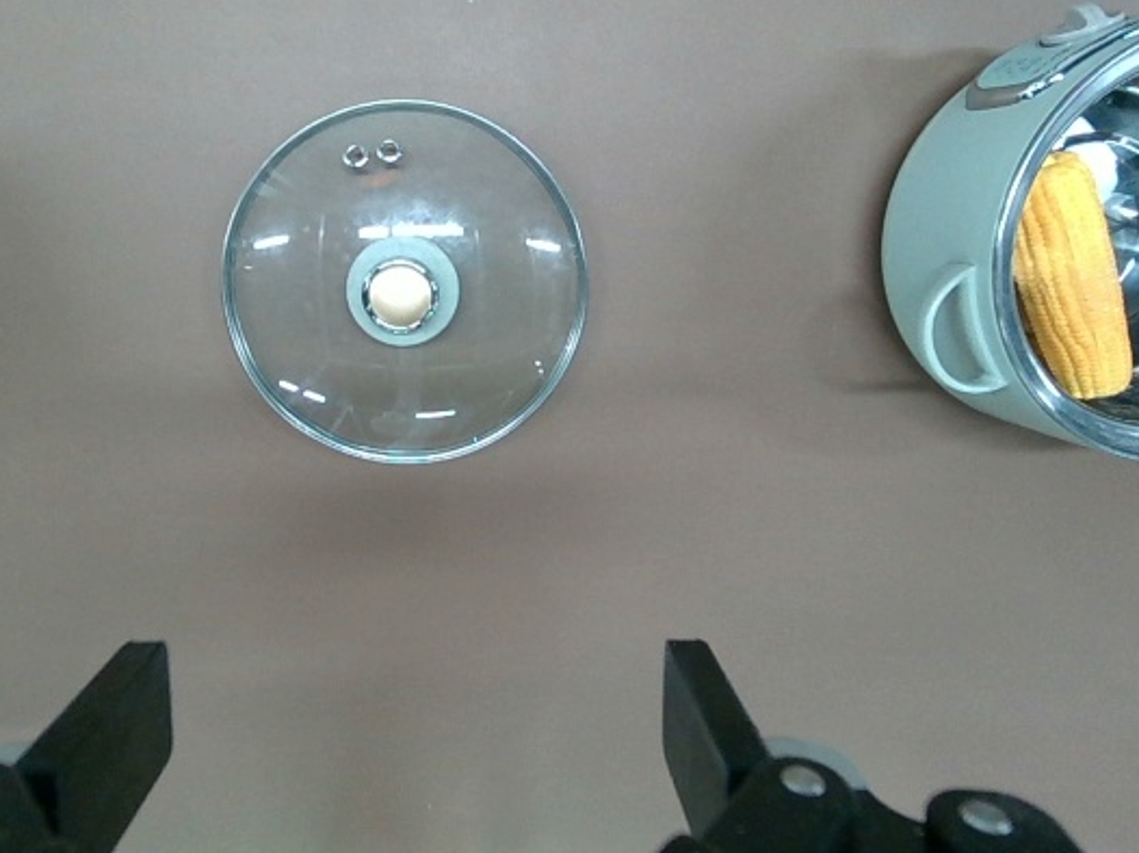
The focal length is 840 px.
- I need the width of the lid at <406, 258>. Roughly is fine.
- 24 centimeters, roughly.
- Can you estimate how far the lid at <406, 258> is from the corn at <1064, 258>? Roughly is fine.
- roughly 39 centimeters
- The corn — depth? Roughly is fine.
- It's roughly 49 centimeters from the lens.
